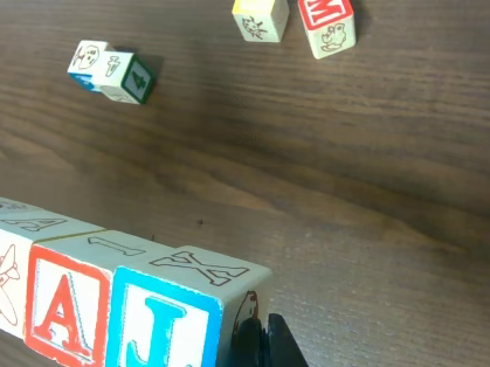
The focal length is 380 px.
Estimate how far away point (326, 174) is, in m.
0.24
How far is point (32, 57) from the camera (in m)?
0.37
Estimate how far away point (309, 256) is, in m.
0.23
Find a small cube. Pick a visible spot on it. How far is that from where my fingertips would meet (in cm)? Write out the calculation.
Where the fingertips would meet: at (253, 348), depth: about 9.5 cm
Small cube: at (321, 28), depth: about 24.3 cm
Forward = object depth - fingertip depth = 24.3 - 9.5 = 14.8 cm
Right of the fingertips: about 4.3 cm
Down from the fingertips: about -15.1 cm
Straight-line distance = sqrt(forward^2 + right^2 + down^2) = sqrt(14.8^2 + 4.3^2 + (-15.1)^2) = 21.6 cm
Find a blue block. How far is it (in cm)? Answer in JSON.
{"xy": [165, 317], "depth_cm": 8.5}
